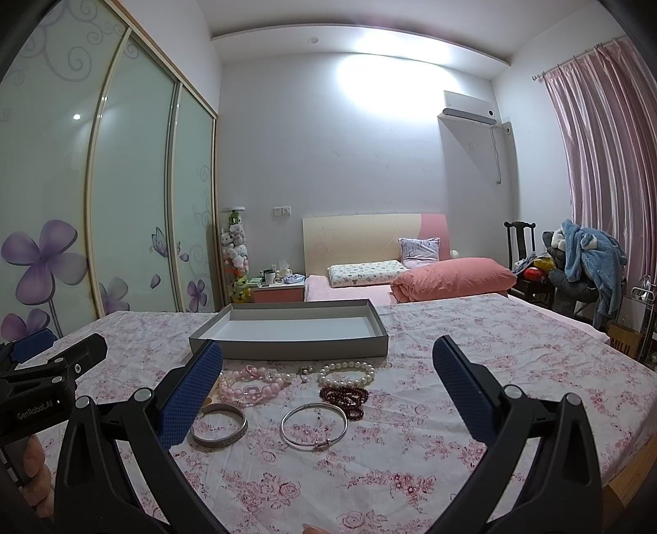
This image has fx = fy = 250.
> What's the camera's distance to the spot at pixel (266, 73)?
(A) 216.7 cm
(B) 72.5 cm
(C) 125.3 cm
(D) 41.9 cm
(A)
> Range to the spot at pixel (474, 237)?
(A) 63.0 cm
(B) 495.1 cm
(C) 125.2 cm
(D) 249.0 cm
(D)
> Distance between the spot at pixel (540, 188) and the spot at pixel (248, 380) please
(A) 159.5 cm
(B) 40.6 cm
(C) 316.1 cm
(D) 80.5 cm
(C)
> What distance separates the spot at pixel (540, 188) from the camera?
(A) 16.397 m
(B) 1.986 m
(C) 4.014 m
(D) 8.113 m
(B)
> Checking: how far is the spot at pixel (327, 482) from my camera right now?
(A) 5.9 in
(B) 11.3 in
(A)
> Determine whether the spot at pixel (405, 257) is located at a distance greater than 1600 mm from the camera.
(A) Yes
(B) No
(A)
